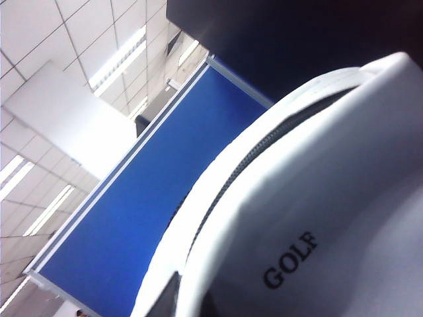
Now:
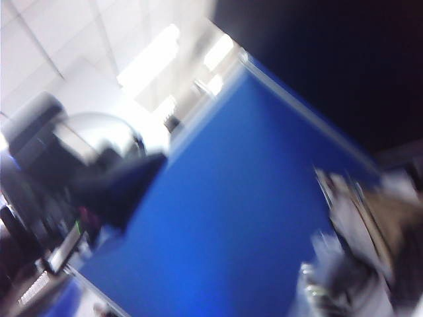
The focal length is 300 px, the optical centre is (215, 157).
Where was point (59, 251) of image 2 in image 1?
moved
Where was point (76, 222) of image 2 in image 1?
moved
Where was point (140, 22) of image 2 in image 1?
[109, 25]
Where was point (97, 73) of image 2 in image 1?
[66, 78]
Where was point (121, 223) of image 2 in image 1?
moved
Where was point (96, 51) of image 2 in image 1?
[64, 56]
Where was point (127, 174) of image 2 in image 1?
moved
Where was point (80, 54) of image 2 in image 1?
[48, 59]
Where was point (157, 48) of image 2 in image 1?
[128, 51]
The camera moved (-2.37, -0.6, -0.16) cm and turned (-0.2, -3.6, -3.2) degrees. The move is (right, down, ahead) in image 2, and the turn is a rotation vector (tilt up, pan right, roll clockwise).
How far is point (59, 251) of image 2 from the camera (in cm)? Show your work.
In image 1: it moved, so can't triangulate
Depth ≈ 25.2 cm
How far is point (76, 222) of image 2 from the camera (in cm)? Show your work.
In image 1: it moved, so can't triangulate
Depth ≈ 26.2 cm
